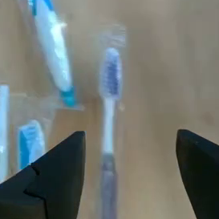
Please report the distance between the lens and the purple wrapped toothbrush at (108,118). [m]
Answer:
Roughly 0.167 m.
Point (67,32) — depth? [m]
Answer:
Roughly 0.164 m.
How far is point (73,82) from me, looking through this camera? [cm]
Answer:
16.6 cm, roughly.
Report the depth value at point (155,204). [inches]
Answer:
6.8 in from the camera.
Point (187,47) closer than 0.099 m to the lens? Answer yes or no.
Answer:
No
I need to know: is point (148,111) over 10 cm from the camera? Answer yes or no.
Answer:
Yes
